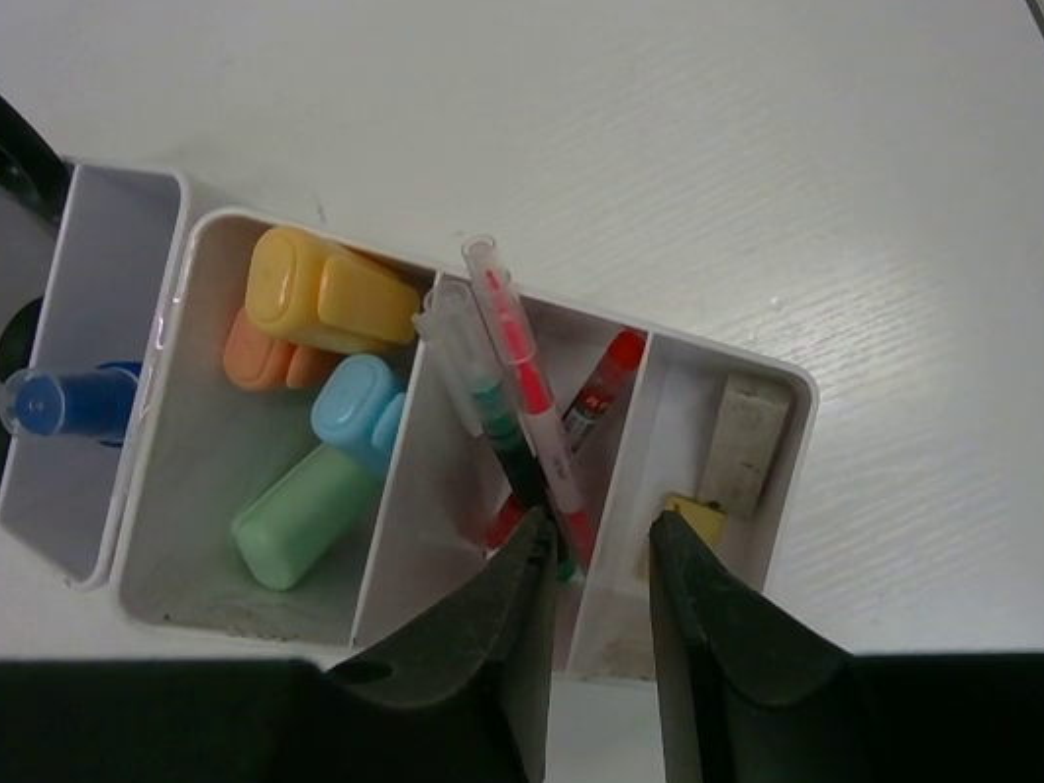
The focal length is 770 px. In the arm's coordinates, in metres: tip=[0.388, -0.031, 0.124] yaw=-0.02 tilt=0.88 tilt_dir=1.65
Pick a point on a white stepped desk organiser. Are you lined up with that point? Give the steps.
White stepped desk organiser: pixel (216, 442)
Where the gripper would land if lowered vertically: (652, 483)
Error right in the image ≈ -0.093 m
Error up in the image ≈ 0.017 m
Image right, in the arm's axes = (cos(yaw), sin(yaw)) = (cos(-0.02), sin(-0.02)) = (1.000, -0.020)
Image up, in the arm's axes = (-sin(yaw), cos(yaw)) = (0.020, 1.000)
Move = error right · image right + error up · image up = -0.093 · (1.000, -0.020) + 0.017 · (0.020, 1.000) = (-0.093, 0.019) m
Goal = tip + move = (0.388, -0.031) + (-0.093, 0.019) = (0.295, -0.012) m
Distance to move = √((-0.093)² + 0.019²) = 0.095 m
Lined up (within 0.02 m)? 0.095 ≥ 0.02, so no
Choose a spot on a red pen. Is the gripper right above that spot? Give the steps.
Red pen: pixel (499, 305)
Where the gripper would land if lowered vertically: (652, 483)
Error right in the image ≈ -0.026 m
Error up in the image ≈ 0.047 m
Image right, in the arm's axes = (cos(yaw), sin(yaw)) = (cos(-0.02), sin(-0.02)) = (1.000, -0.020)
Image up, in the arm's axes = (-sin(yaw), cos(yaw)) = (0.020, 1.000)
Move = error right · image right + error up · image up = -0.026 · (1.000, -0.020) + 0.047 · (0.020, 1.000) = (-0.025, 0.048) m
Goal = tip + move = (0.388, -0.031) + (-0.025, 0.048) = (0.363, 0.017) m
Distance to move = √((-0.025)² + 0.048²) = 0.054 m
Lined up (within 0.02 m)? 0.054 ≥ 0.02, so no
